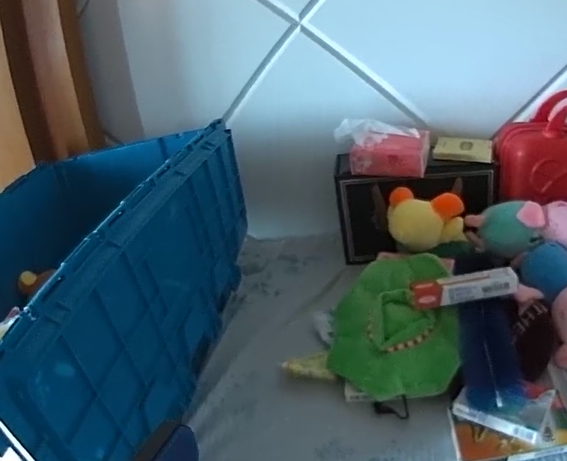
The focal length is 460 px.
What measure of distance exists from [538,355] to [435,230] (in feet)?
0.806

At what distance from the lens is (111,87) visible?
35.94 inches

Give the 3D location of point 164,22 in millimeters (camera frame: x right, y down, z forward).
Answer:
(-251, -411, 829)

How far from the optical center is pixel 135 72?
2.919 ft

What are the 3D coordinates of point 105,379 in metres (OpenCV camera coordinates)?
(-0.165, 0.124, 0.376)

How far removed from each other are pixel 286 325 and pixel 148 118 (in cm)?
53.4

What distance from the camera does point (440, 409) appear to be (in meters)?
0.504

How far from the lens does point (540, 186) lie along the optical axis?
0.656 m

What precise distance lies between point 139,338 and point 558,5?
837 mm

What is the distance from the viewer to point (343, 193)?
77.4 cm

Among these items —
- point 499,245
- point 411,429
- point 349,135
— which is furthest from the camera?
point 349,135

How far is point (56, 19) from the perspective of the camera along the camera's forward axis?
2.435 ft

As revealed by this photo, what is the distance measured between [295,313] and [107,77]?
25.18 inches

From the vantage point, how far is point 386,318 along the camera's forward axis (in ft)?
1.887

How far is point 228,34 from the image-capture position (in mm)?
820

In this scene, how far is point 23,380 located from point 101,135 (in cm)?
70.2

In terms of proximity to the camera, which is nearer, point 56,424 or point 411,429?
point 56,424

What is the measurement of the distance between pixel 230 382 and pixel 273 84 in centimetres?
54.1

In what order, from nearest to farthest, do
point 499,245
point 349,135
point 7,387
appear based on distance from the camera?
point 7,387
point 499,245
point 349,135

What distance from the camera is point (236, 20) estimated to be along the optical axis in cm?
80.5

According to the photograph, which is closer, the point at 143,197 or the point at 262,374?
the point at 143,197

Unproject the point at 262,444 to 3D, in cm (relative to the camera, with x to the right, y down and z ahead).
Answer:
(-3.4, 25.7, 52.1)

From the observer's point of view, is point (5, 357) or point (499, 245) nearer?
point (5, 357)
